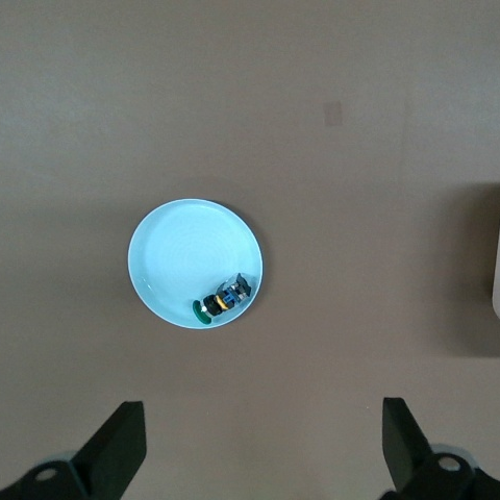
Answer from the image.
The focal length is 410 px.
1. Project the fingertip-to-blue plate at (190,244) vector onto the approach axis: how long is it? Use centimetres.
40.1 cm.
2. In the wrist camera image, what side-to-side and up-down translation aligns the tool tip with the blue plate? Use centimetres.
Left 13.2 cm, up 4.1 cm.
